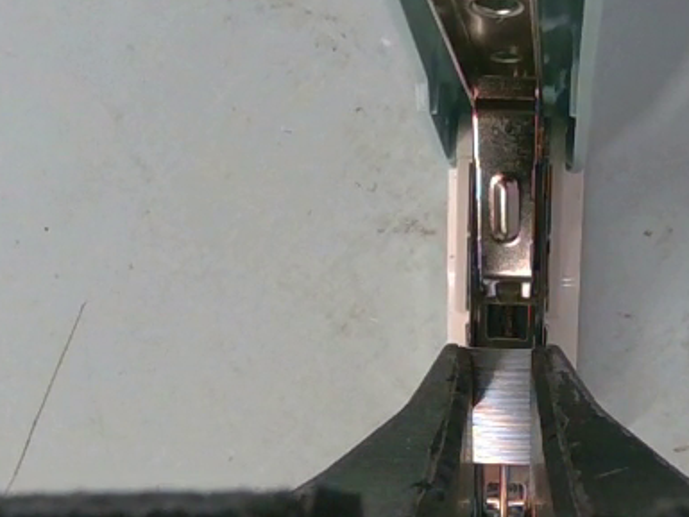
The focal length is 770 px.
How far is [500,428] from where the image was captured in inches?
5.86

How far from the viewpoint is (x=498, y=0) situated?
0.314ft

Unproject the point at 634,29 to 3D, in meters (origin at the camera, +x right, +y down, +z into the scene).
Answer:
(0.063, -0.051, 0.161)

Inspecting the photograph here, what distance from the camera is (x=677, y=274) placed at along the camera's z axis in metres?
0.167

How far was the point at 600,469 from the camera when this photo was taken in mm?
83

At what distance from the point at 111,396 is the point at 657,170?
0.146 metres

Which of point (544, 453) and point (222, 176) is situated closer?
point (544, 453)

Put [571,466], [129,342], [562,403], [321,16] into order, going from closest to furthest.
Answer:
[571,466], [562,403], [321,16], [129,342]

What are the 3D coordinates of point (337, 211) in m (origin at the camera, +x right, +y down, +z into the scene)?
(-0.001, -0.011, 0.186)

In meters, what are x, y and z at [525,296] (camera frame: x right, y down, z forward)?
(0.035, 0.007, 0.144)

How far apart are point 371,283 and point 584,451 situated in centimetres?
10.3

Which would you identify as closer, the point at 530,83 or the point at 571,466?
the point at 571,466

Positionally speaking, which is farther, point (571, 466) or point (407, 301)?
point (407, 301)

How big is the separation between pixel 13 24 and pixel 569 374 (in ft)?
0.514

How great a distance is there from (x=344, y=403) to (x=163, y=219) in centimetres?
6.2

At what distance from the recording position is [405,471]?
0.087 m

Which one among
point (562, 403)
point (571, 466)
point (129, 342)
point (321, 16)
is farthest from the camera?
point (129, 342)

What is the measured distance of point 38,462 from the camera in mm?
219

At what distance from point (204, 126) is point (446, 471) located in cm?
12.6

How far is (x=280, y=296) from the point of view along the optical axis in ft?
0.635

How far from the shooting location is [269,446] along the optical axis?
0.201 m

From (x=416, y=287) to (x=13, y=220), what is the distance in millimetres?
101

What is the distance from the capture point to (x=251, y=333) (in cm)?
19.7
